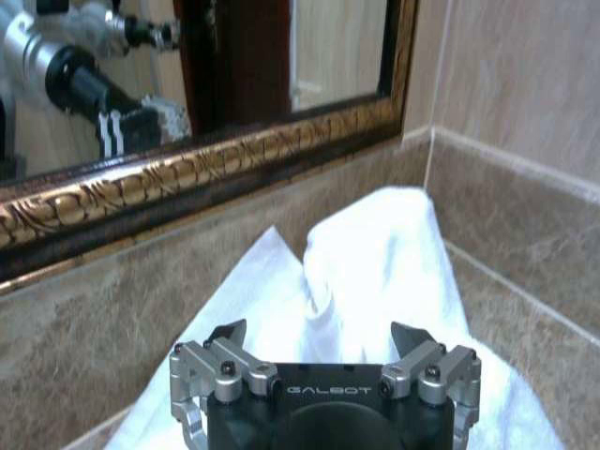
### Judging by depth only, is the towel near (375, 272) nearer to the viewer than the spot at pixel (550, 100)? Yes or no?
Yes

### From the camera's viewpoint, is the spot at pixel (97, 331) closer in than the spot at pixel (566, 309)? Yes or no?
Yes

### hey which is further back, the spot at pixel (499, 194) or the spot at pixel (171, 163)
The spot at pixel (499, 194)

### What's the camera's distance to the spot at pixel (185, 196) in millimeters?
232 mm

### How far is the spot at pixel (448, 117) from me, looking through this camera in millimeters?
414 mm

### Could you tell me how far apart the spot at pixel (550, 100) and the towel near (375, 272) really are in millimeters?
246 mm

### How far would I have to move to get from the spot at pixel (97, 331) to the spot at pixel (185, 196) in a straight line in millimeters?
99 mm

